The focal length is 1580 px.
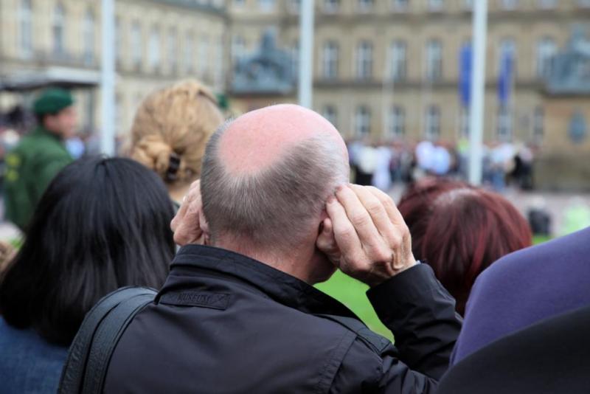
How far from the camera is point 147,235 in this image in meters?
4.26

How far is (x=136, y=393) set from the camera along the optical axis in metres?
2.91

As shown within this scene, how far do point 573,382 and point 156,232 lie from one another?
2.33 metres

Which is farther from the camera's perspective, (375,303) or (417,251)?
(417,251)

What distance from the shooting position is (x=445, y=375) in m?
2.32

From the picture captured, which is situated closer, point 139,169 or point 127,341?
point 127,341

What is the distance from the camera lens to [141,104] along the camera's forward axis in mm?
6603

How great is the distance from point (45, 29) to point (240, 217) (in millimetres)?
75632

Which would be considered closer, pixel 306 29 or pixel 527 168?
pixel 306 29

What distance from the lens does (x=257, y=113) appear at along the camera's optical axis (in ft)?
10.1

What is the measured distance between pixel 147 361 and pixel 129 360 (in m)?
0.06

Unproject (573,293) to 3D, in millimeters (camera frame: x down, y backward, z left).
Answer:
(132, -2177, -383)

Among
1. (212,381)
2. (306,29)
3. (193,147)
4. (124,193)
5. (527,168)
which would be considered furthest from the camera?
(527,168)

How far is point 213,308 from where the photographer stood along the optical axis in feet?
9.49

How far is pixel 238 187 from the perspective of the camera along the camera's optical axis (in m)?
2.98

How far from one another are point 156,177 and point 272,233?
1.52 m

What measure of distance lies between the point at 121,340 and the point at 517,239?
1676mm

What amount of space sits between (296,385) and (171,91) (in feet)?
12.8

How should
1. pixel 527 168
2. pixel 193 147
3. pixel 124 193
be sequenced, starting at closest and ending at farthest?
pixel 124 193 < pixel 193 147 < pixel 527 168

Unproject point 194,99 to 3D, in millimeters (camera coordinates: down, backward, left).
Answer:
(-393, -6418, 408)

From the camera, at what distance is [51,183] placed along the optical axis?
4354 mm

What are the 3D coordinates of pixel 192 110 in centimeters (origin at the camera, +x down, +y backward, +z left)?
(-35, -635, 41)

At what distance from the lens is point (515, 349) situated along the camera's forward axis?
85.7 inches
